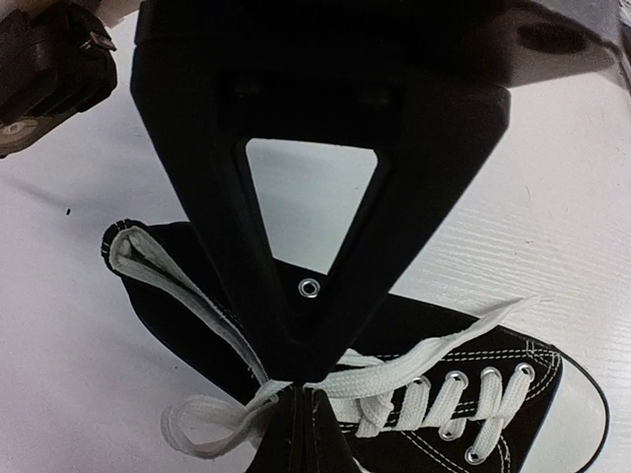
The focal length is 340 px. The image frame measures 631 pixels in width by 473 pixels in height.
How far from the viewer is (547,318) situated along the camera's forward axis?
0.154 meters

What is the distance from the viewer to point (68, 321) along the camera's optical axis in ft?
0.549

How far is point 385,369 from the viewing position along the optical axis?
4.05 inches

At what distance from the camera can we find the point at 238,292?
0.068 meters

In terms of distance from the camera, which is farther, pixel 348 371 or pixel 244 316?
pixel 348 371

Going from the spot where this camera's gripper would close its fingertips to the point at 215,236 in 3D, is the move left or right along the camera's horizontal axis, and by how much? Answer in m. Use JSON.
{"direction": "left", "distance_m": 0.017}

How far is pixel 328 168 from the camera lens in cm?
19.6

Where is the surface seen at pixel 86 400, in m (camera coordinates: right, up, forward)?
(-0.129, -0.099, 0.149)

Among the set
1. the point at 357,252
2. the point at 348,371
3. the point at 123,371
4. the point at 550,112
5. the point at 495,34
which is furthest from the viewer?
the point at 550,112

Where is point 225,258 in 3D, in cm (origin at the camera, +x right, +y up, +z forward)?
(-1.6, -0.5, 6.3)

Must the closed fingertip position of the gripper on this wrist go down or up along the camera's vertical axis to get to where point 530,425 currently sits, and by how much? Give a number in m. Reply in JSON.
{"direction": "down", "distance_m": 0.029}

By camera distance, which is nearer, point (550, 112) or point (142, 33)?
point (142, 33)

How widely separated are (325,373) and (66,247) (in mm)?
199

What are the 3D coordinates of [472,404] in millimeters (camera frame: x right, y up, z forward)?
(61, -65, 103)

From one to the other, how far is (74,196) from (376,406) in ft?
0.756

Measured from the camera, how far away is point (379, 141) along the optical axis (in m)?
0.053

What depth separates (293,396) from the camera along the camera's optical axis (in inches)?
3.33

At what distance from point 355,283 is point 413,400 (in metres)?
0.063

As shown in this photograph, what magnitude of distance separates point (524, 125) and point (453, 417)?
207 millimetres

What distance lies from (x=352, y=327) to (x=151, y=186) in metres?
0.174

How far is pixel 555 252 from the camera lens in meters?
0.168

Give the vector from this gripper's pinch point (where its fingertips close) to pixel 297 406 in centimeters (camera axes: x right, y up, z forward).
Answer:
(-0.3, 0.6, -1.4)

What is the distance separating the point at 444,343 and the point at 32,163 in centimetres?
32.2

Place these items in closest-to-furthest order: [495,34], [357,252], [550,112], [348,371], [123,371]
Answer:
[495,34], [357,252], [348,371], [123,371], [550,112]

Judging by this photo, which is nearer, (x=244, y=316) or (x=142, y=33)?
(x=142, y=33)

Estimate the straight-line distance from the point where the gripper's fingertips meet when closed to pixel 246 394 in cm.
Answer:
4.2

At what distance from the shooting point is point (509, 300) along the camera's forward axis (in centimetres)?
16.0
